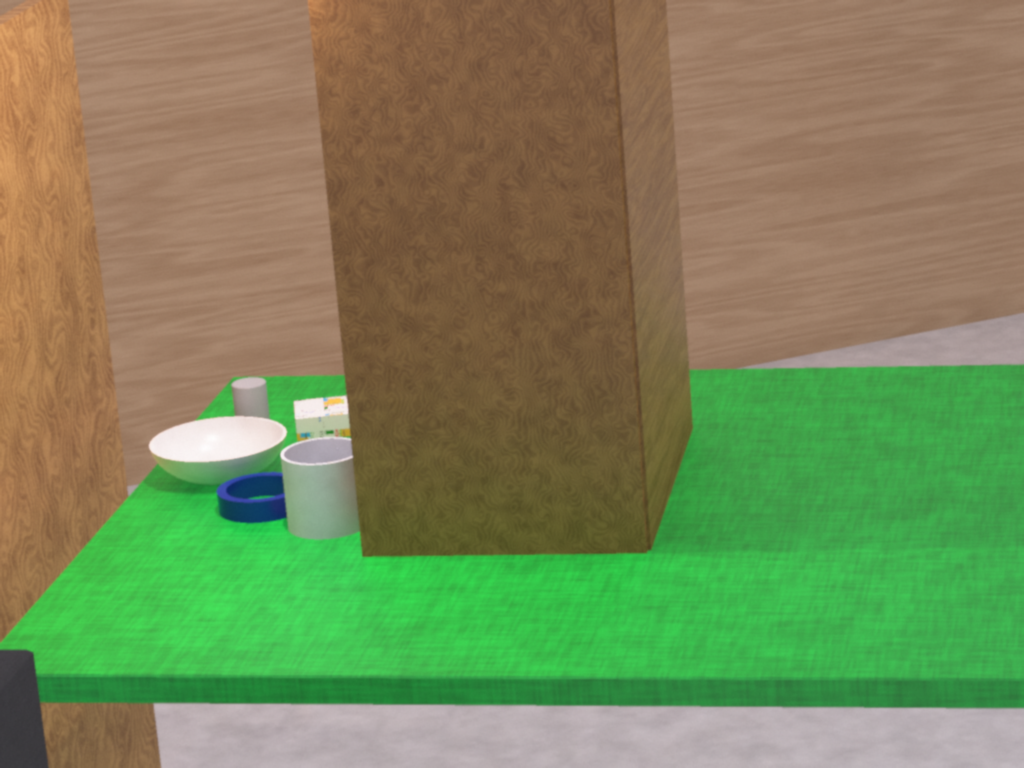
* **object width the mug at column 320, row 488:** 0.07m.
